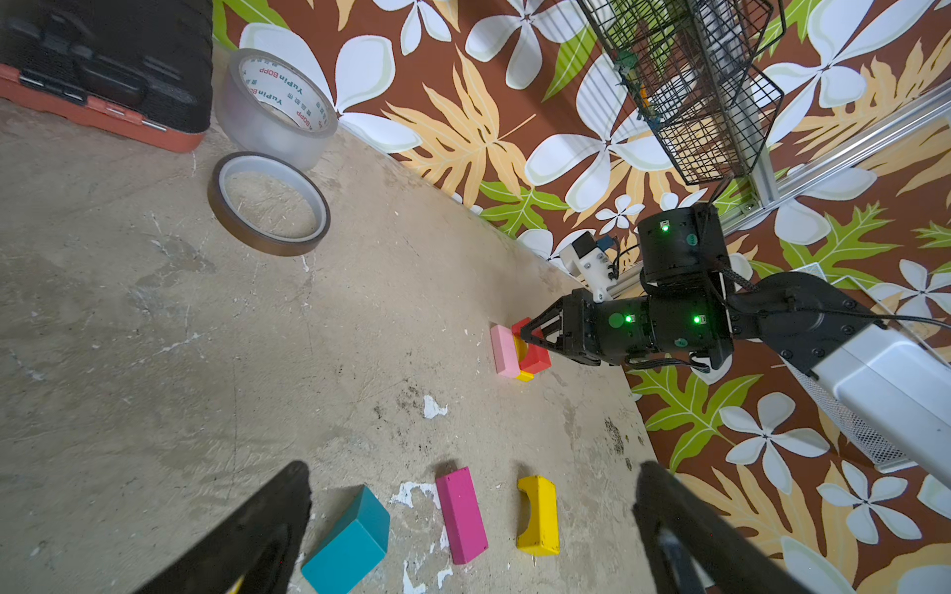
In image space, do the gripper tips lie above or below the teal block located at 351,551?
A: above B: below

A: above

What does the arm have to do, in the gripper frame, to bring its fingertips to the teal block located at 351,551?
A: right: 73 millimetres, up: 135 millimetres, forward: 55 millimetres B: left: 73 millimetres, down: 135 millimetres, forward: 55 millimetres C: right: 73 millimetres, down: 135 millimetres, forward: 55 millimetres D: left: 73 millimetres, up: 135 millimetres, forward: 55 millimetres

B: left: 73 millimetres, down: 135 millimetres, forward: 55 millimetres

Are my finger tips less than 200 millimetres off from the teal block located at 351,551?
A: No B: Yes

B: Yes

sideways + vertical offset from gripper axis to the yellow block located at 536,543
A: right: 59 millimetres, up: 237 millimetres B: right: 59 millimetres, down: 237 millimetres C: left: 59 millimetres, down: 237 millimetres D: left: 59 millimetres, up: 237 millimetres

B: right: 59 millimetres, down: 237 millimetres

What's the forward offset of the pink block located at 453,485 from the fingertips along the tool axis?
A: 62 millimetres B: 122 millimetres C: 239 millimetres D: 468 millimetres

B: 122 millimetres

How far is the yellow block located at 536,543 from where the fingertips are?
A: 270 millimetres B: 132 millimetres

A: 270 millimetres

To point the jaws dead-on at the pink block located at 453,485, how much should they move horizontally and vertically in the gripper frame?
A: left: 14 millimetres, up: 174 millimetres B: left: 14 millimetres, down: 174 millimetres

B: left: 14 millimetres, down: 174 millimetres

